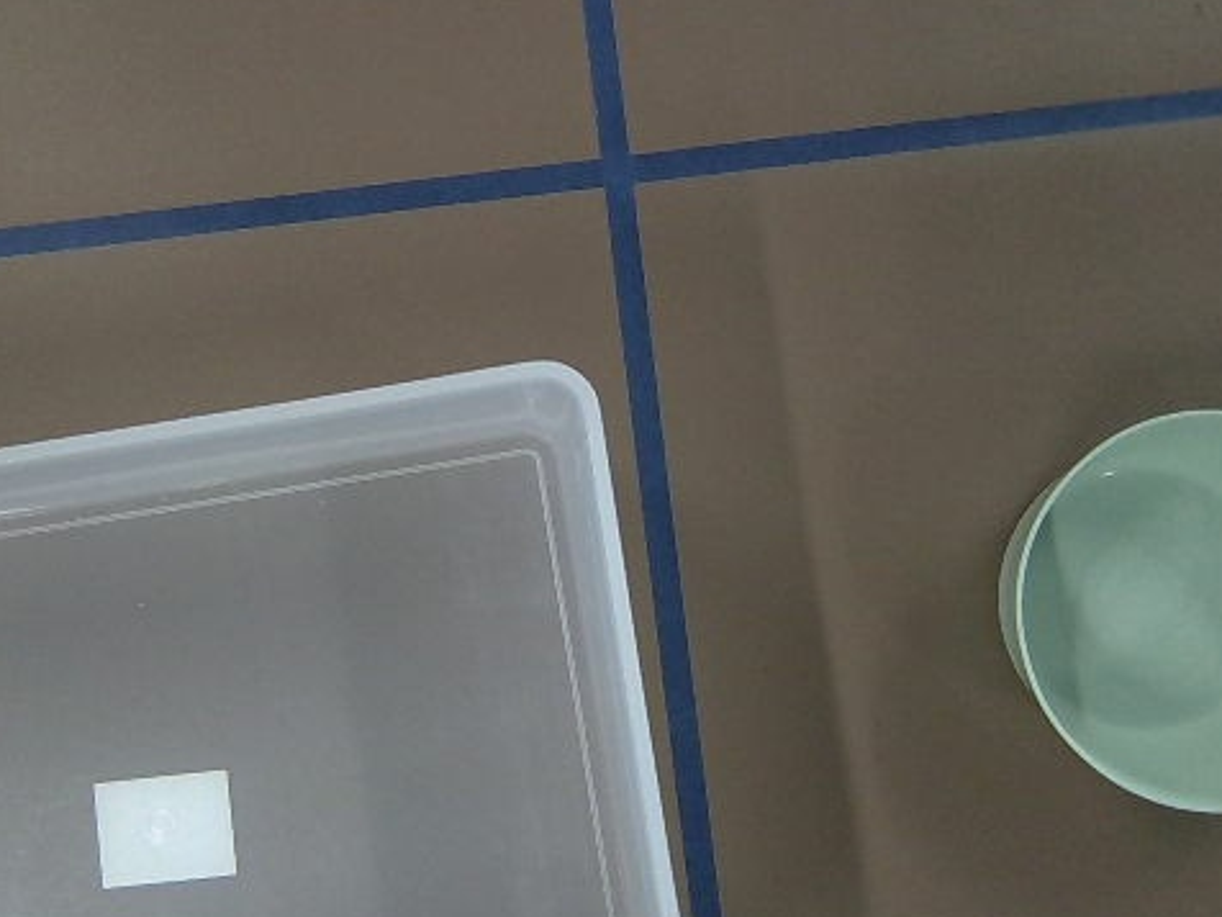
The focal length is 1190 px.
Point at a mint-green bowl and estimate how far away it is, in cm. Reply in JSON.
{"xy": [1174, 574], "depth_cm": 39.8}
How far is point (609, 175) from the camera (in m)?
0.406
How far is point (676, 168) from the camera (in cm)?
40.6
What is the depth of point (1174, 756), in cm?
39.0
